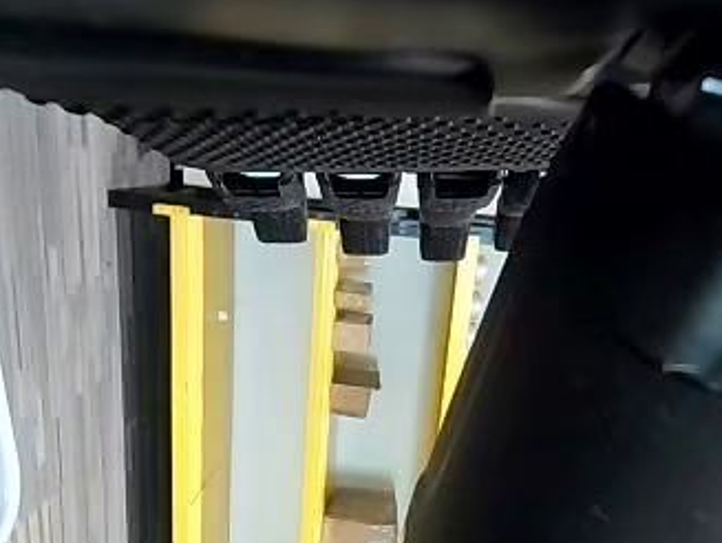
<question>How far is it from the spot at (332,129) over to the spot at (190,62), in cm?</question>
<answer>3.1 centimeters</answer>
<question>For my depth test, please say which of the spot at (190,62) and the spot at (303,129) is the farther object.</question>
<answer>the spot at (303,129)</answer>
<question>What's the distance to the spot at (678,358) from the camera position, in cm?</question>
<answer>5.1 centimeters</answer>
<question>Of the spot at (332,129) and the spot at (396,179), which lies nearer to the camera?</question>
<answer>the spot at (332,129)</answer>
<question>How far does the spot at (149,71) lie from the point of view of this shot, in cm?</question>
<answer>6.0 centimeters</answer>
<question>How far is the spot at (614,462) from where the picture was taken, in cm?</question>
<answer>5.6 centimeters</answer>
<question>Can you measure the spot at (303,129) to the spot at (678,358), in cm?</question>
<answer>5.6 centimeters</answer>
